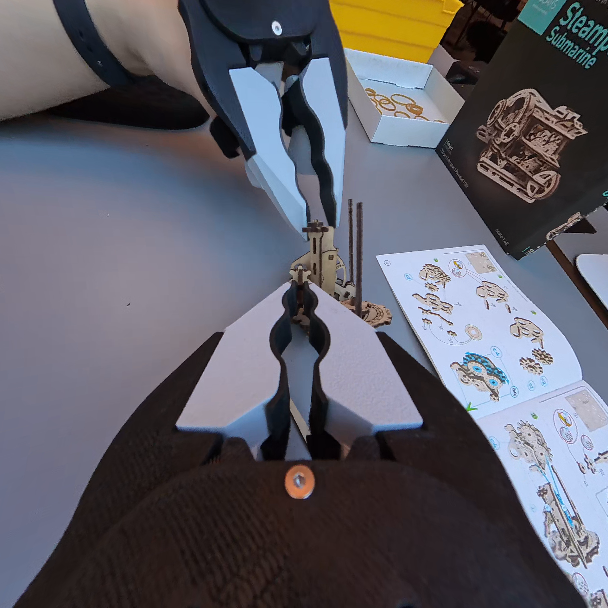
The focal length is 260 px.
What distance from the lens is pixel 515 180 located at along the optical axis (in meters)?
0.268

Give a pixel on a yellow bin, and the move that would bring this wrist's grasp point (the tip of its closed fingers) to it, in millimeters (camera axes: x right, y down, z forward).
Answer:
[388,29], offset (128, -398, 230)

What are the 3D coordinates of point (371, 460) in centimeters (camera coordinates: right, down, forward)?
(1.5, 3.5, 5.7)

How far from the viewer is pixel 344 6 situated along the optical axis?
0.348 meters

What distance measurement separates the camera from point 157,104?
0.844ft

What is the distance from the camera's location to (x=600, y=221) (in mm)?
363

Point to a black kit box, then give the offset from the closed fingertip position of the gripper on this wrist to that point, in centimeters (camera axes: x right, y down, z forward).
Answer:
(533, 138), offset (22.5, -14.8, 9.5)

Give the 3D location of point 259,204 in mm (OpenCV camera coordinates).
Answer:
(-43, -97, 248)

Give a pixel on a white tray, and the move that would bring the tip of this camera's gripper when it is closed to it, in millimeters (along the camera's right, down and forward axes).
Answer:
(404,131), offset (134, -213, 182)

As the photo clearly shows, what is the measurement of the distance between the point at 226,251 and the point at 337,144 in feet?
0.380

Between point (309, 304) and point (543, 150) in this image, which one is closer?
point (309, 304)

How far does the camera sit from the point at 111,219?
20.7 cm

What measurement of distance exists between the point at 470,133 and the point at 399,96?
18.6 centimetres

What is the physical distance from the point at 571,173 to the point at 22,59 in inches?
17.37

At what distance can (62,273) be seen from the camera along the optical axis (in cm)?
17.8

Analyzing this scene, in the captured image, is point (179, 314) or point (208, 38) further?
point (179, 314)

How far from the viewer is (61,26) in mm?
173

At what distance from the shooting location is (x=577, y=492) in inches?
6.87

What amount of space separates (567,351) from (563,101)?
0.720ft

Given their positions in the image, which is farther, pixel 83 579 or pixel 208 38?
pixel 208 38
